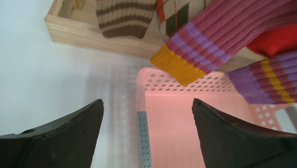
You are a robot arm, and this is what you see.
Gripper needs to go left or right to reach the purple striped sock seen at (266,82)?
That's right.

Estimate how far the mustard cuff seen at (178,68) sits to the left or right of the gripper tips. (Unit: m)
From here, 0.043 meters right.

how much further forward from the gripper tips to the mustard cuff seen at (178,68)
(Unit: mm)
The mustard cuff seen at (178,68) is 70 millimeters ahead.

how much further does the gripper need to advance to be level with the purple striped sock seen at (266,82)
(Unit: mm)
55 millimeters or so.

